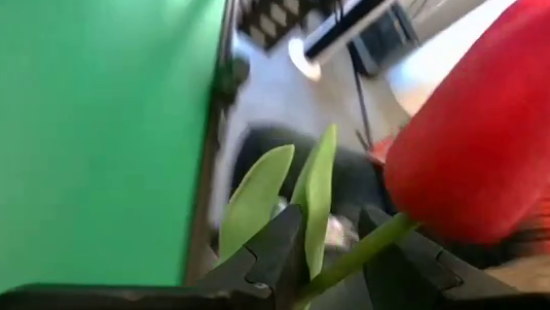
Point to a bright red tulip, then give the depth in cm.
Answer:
(492, 128), 6.3 cm

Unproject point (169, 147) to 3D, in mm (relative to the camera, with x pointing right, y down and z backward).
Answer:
(-121, -8, -390)

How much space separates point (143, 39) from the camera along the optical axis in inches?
17.14

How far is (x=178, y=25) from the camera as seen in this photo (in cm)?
48.9

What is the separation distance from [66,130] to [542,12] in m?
0.364

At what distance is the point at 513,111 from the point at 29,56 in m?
0.403

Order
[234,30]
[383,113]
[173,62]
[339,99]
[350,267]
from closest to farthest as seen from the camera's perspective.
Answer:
[350,267] → [173,62] → [234,30] → [339,99] → [383,113]

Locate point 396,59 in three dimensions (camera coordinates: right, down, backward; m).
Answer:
(1.086, -0.852, -2.939)

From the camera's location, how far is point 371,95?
9.708ft

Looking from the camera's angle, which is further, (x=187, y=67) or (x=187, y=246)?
(x=187, y=67)

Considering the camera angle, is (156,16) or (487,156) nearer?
(487,156)

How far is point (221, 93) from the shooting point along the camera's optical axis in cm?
45.2

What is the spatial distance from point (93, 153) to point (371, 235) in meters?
0.323

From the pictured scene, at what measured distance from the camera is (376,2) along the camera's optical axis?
2035 mm

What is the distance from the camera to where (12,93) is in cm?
31.0

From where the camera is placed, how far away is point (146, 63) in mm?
423

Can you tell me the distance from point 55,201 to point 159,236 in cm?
9.6

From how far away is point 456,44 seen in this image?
296.0 centimetres
